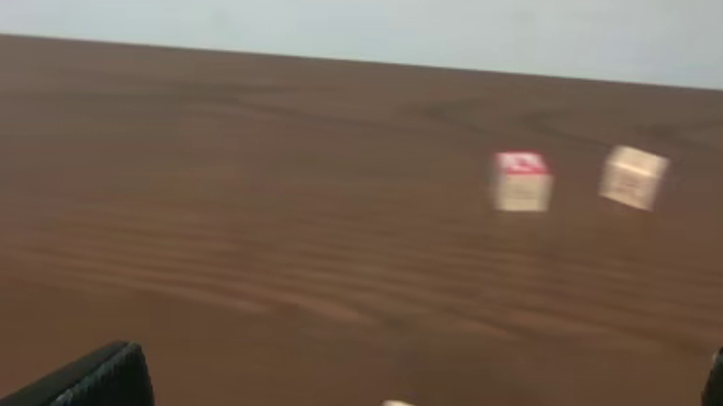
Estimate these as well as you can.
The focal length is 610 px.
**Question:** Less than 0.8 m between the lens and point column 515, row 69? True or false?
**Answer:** true

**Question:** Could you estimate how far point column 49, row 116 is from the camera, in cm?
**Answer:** 53.2 cm

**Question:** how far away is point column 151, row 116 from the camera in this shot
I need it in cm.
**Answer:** 53.1 cm

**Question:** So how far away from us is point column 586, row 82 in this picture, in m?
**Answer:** 0.581 m

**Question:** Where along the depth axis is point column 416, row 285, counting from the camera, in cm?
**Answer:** 35.8 cm

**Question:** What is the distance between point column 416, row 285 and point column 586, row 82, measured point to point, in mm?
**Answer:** 338 mm

